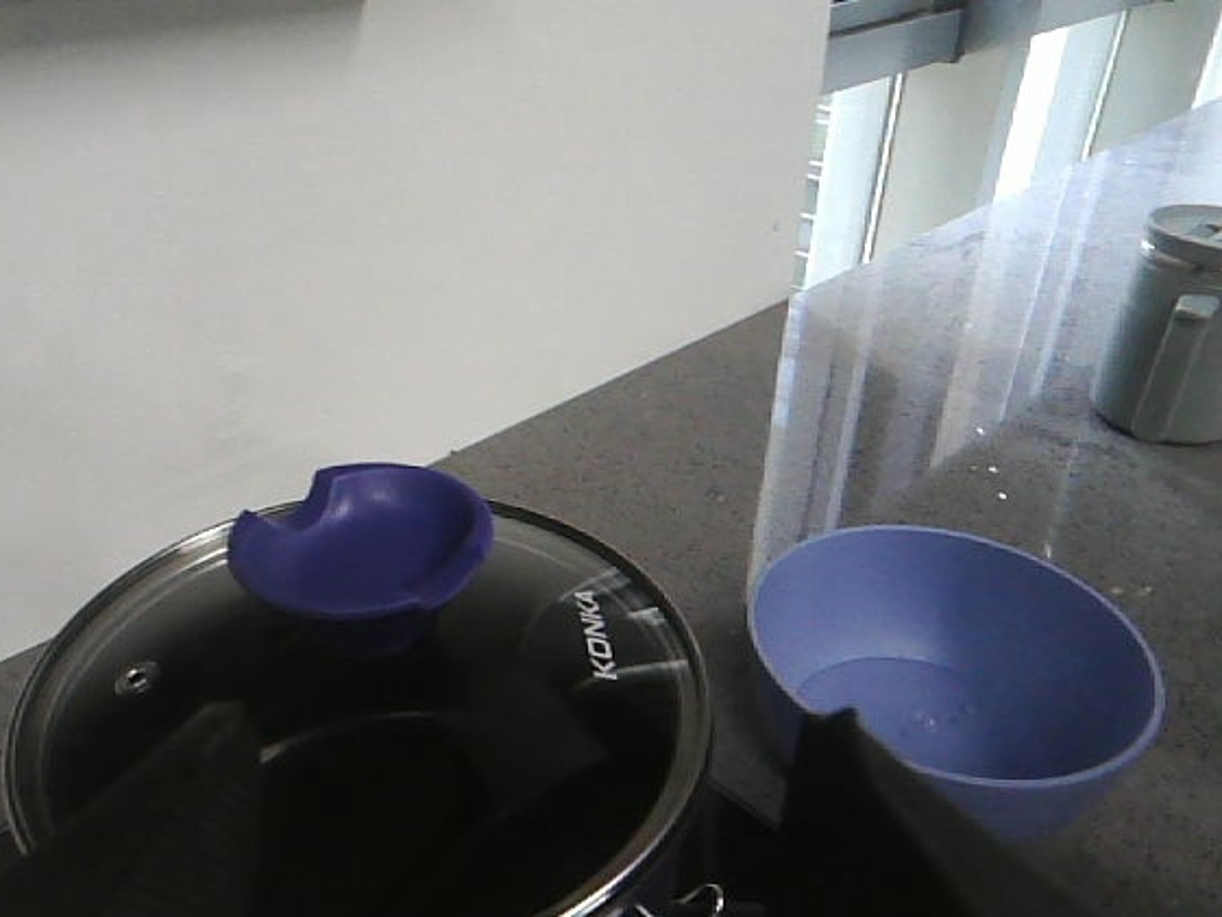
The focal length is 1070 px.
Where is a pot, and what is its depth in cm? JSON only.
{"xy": [569, 676], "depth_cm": 25.9}
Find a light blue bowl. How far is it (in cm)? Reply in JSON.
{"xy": [981, 663], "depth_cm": 46.2}
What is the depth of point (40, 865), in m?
0.079
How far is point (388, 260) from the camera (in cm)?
55.0
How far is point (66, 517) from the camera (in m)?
0.475
